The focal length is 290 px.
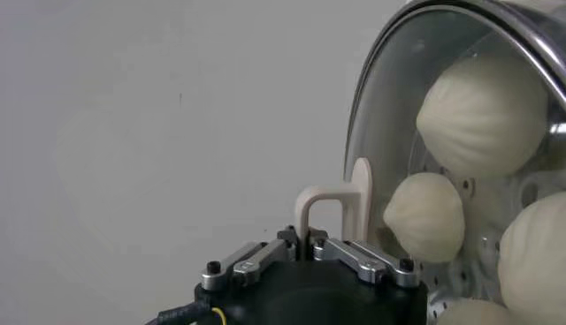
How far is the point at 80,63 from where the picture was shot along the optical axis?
1.539ft

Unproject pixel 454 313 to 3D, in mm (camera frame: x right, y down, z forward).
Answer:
(117, 99, 197)

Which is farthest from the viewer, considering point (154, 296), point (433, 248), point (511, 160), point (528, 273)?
point (154, 296)

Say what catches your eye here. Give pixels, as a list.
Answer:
- glass cover [389, 97]

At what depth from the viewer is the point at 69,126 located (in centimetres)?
47.9

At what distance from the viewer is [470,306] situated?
192mm

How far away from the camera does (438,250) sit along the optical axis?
0.24 m

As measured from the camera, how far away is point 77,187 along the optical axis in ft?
1.60

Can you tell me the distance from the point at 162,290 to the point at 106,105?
0.33 metres

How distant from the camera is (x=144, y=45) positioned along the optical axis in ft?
1.54

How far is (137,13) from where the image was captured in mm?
464

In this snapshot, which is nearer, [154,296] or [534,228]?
[534,228]

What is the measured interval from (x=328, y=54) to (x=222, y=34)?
6.89 inches

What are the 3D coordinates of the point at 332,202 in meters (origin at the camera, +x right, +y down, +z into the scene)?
(0.085, 0.060, 0.500)

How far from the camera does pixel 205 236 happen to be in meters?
0.50

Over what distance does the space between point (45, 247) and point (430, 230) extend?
59.7cm

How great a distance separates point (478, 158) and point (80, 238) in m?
0.58

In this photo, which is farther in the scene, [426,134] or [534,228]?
[426,134]
